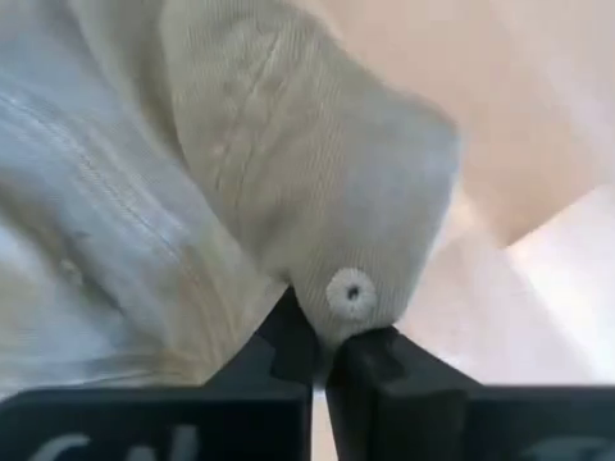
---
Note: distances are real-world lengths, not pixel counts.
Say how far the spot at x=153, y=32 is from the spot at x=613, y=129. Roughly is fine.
Estimated: 17 centimeters.
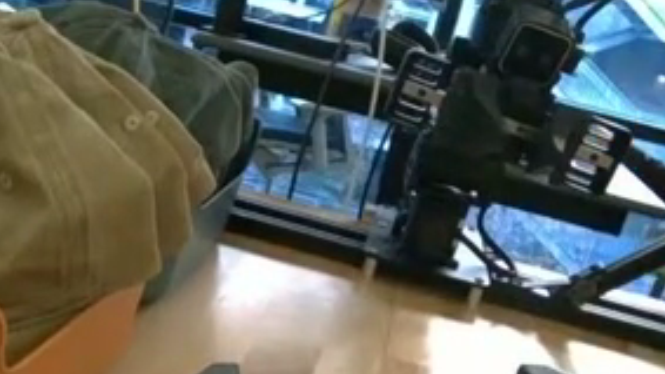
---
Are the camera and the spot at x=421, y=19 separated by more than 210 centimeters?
No.
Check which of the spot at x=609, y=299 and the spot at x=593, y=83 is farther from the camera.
The spot at x=593, y=83, it's more distant.
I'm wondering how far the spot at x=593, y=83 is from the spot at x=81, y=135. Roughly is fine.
Roughly 318 centimeters.
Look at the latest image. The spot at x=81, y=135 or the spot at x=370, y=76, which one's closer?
I'd say the spot at x=81, y=135.
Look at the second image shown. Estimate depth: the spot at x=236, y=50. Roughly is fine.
It's about 122 centimeters away.
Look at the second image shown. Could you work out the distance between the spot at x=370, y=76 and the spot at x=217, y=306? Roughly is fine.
Somewhere around 69 centimeters.
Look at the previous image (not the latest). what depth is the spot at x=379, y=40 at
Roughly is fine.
Somewhere near 16 centimeters.
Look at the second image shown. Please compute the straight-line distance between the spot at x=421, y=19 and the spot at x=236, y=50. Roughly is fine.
About 35 centimeters, straight-line.
